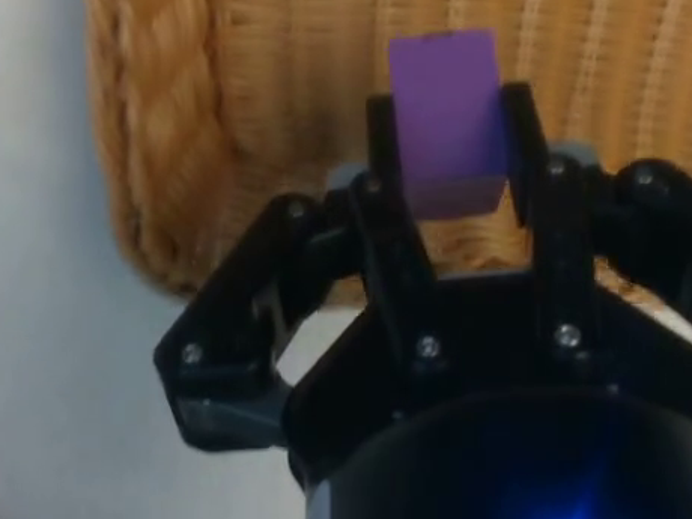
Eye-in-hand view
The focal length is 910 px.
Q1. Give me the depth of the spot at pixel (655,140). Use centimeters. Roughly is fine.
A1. about 34 centimeters

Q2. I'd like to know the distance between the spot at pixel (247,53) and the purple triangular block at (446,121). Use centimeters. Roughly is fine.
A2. about 12 centimeters

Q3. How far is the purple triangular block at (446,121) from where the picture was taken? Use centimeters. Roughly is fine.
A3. about 21 centimeters

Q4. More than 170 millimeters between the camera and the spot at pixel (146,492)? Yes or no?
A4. yes

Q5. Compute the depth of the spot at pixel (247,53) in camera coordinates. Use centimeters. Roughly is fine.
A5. about 31 centimeters

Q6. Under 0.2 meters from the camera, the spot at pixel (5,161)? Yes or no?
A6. no

